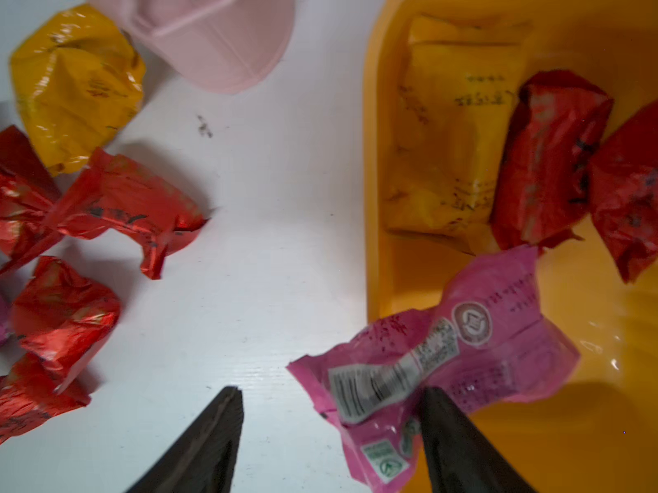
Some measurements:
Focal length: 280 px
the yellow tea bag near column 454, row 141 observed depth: 5 in.
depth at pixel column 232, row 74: 6 in.
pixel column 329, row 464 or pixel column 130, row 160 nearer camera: Pixel column 130, row 160.
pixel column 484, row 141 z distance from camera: 5 in.
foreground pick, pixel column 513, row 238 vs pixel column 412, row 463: Pixel column 412, row 463.
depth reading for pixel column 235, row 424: 3 in.
